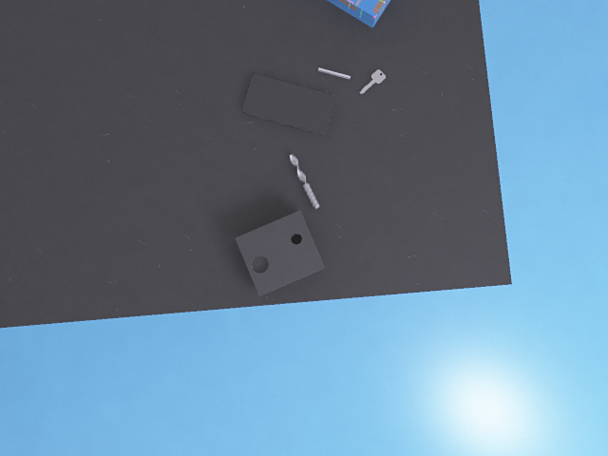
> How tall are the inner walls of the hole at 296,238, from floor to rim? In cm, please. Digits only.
2.9
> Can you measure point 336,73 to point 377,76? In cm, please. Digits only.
7.0
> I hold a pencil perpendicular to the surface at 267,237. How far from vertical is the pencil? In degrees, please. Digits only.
0
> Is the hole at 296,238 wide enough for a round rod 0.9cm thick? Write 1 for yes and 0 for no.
1
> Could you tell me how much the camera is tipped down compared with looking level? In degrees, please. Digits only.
86
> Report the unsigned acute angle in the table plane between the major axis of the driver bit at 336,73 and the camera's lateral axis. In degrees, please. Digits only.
16
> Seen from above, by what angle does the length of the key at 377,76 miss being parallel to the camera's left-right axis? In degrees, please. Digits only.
42
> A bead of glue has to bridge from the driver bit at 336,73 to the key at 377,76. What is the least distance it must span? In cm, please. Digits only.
2.7
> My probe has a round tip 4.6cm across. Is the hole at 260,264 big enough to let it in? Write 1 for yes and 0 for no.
0
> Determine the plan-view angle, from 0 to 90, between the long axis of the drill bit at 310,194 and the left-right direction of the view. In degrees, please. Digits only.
65
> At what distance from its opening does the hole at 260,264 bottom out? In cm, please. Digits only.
0.7
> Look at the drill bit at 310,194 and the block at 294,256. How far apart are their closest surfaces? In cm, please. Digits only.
2.2
